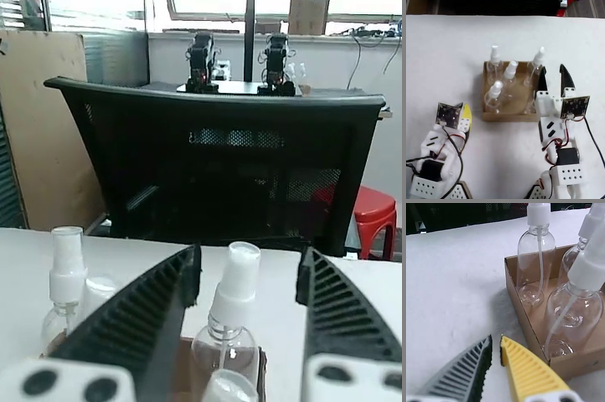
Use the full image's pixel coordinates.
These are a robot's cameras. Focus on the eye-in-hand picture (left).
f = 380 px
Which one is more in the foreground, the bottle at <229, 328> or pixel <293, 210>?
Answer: bottle at <229, 328>
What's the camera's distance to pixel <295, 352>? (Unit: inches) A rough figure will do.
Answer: 14
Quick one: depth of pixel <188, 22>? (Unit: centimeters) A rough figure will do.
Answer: 220
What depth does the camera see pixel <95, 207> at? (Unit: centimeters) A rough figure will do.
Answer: 180
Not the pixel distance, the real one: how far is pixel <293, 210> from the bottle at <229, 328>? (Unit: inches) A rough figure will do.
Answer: 19
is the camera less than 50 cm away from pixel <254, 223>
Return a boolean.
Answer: false
